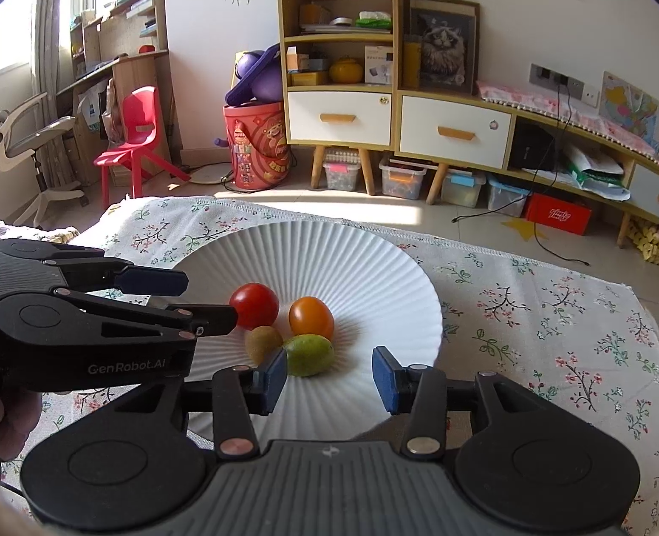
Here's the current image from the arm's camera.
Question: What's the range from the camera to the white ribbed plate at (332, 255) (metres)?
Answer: 0.273 metres

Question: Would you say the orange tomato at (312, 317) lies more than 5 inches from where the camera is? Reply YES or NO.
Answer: YES

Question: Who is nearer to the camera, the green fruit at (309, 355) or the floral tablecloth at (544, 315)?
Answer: The green fruit

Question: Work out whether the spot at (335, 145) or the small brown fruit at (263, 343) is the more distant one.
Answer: The spot at (335, 145)

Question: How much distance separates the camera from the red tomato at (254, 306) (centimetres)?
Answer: 21.7 centimetres

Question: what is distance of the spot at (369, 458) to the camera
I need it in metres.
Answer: 0.052 metres

